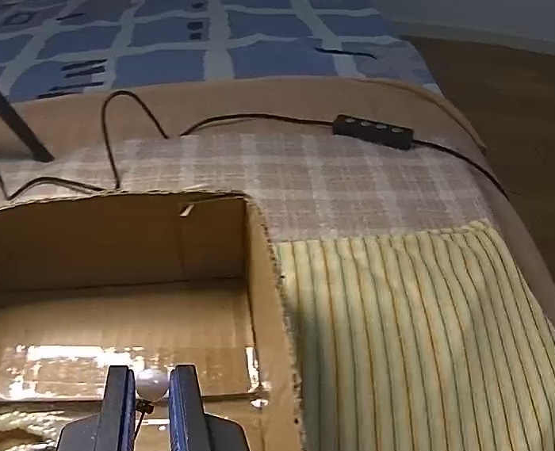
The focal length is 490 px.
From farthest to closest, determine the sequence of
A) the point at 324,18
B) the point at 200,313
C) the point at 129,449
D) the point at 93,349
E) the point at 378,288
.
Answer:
the point at 324,18
the point at 378,288
the point at 200,313
the point at 93,349
the point at 129,449

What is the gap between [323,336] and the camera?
0.834ft

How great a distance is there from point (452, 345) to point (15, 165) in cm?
37.3

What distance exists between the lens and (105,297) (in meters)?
0.262

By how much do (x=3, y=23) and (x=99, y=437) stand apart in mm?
951

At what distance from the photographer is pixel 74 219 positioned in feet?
0.797

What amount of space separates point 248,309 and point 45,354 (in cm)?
11.2

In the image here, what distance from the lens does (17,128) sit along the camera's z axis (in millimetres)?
368

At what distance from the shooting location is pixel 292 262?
29.4cm

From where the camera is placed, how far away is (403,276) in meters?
0.286

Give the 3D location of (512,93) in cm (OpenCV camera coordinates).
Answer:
(71.9, -38.5, 130.1)

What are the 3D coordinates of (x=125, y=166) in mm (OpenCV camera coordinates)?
(-120, -49, 375)

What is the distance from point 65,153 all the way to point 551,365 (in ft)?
1.312

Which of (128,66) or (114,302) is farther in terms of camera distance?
(128,66)

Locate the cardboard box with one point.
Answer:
[263,273]

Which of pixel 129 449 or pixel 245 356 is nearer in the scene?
pixel 129 449

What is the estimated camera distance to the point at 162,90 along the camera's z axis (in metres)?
0.477

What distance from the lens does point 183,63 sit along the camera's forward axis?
0.574m
